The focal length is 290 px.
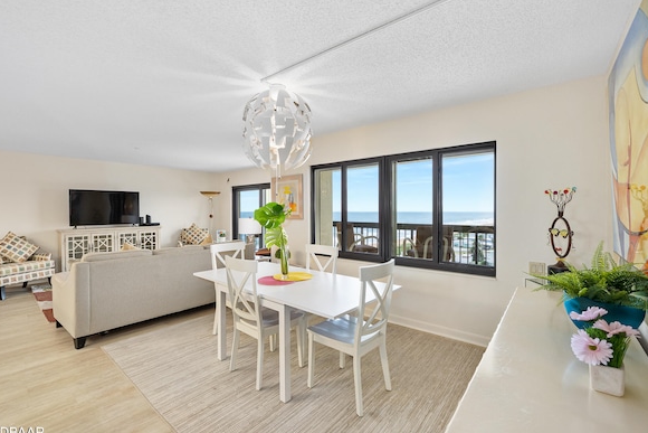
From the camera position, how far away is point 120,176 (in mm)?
6007

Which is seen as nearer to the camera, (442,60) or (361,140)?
(442,60)

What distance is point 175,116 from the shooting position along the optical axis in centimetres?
318

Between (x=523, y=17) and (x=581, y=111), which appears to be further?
(x=581, y=111)

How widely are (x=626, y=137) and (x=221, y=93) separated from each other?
9.41 ft

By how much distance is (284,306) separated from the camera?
1993mm

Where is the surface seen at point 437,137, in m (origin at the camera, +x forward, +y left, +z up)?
(3.17, -1.23, 0.87)

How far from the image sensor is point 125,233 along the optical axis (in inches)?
229

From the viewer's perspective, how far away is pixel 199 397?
204 cm

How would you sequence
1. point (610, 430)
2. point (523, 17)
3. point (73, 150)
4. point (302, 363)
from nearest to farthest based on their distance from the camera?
point (610, 430) < point (523, 17) < point (302, 363) < point (73, 150)

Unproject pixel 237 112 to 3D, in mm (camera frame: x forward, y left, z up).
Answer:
(3097, 963, 1144)

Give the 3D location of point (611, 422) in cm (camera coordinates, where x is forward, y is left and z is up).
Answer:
(79, -76, -54)

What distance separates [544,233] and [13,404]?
4.33 m

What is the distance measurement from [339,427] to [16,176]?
6.68 meters

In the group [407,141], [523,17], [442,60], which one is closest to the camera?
[523,17]

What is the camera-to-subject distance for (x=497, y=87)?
261 cm

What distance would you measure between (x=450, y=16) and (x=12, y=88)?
344cm

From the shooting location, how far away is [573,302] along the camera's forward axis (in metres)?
1.17

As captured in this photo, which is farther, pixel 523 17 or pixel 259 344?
pixel 259 344

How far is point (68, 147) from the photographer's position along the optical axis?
4.45 metres

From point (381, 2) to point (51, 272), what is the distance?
631 cm

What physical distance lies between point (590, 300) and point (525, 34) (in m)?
1.63

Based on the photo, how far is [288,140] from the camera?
2.27 meters
